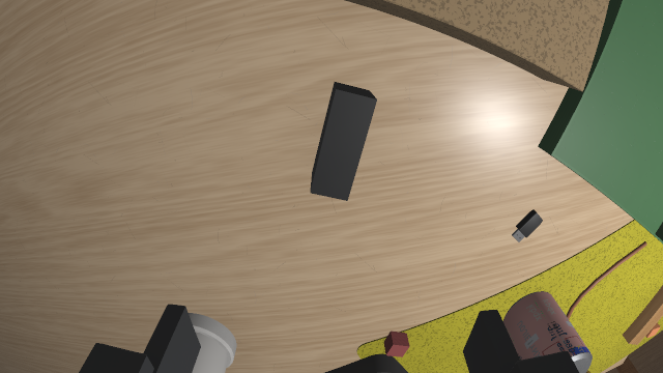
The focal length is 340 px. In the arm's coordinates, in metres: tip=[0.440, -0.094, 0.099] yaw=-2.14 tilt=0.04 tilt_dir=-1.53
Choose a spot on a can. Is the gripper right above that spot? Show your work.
Can: pixel (544, 330)
Going straight down, the gripper lands at: (328, 156)
Offset right in the picture: about 0.232 m
Offset up in the picture: about -0.181 m
Picture right, in the arm's axes = (cos(yaw), sin(yaw)) = (cos(-2.14), sin(-2.14)) = (-0.539, -0.842)
Picture up, in the arm's axes = (-sin(yaw), cos(yaw)) = (0.842, -0.539)
Move = offset right * picture right + offset up * picture up = 0.232 * (-0.539, -0.842) + (-0.181) * (0.842, -0.539) = (-0.277, -0.098) m
Target = tip + move = (0.440, -0.094) + (-0.277, -0.098) = (0.163, -0.192) m
Length of the move = sqrt((-0.277)^2 + (-0.098)^2) = 0.294 m
Lined up (within 0.02 m)? 0.294 >= 0.02, so no
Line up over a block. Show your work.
Block: pixel (342, 141)
Going straight down, the gripper lands at: (328, 156)
Offset right in the picture: about 0.009 m
Offset up in the picture: about 0.010 m
Picture right, in the arm's axes = (cos(yaw), sin(yaw)) = (cos(-2.14), sin(-2.14)) = (-0.539, -0.842)
Picture up, in the arm's axes = (-sin(yaw), cos(yaw)) = (0.842, -0.539)
Move = offset right * picture right + offset up * picture up = 0.009 * (-0.539, -0.842) + 0.010 * (0.842, -0.539) = (0.004, -0.013) m
Target = tip + move = (0.440, -0.094) + (0.004, -0.013) = (0.444, -0.107) m
Length of the move = sqrt(0.004^2 + (-0.013)^2) = 0.014 m
Lined up already (within 0.02 m)? 0.014 < 0.02, so yes
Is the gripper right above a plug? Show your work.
Plug: pixel (527, 225)
Going straight down, the gripper lands at: (328, 156)
Offset right in the picture: about 0.198 m
Offset up in the picture: about -0.079 m
Picture right, in the arm's axes = (cos(yaw), sin(yaw)) = (cos(-2.14), sin(-2.14)) = (-0.539, -0.842)
Picture up, in the arm's axes = (-sin(yaw), cos(yaw)) = (0.842, -0.539)
Move = offset right * picture right + offset up * picture up = 0.198 * (-0.539, -0.842) + (-0.079) * (0.842, -0.539) = (-0.173, -0.124) m
Target = tip + move = (0.440, -0.094) + (-0.173, -0.124) = (0.267, -0.218) m
Length of the move = sqrt((-0.173)^2 + (-0.124)^2) = 0.213 m
Lined up (within 0.02 m)? 0.213 >= 0.02, so no
